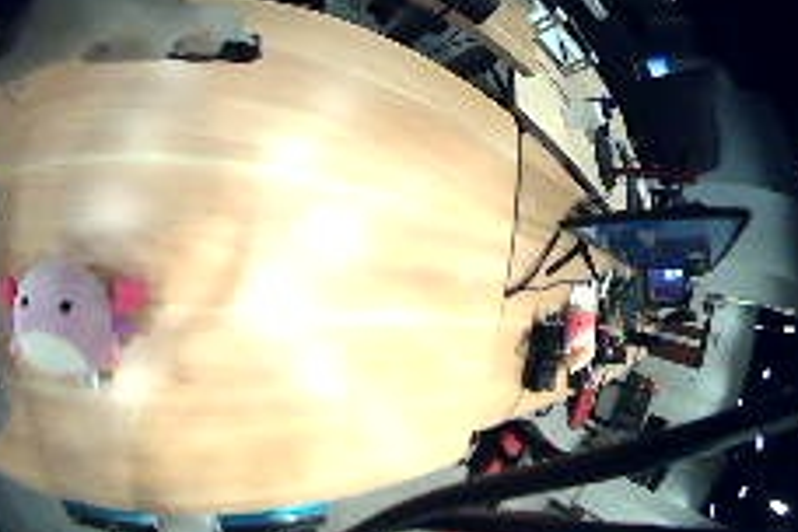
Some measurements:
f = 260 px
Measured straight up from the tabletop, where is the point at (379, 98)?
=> Relative to the tabletop, the height of the point at (379, 98) is 0.0cm.
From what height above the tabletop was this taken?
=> The camera is 30.9cm above the tabletop.
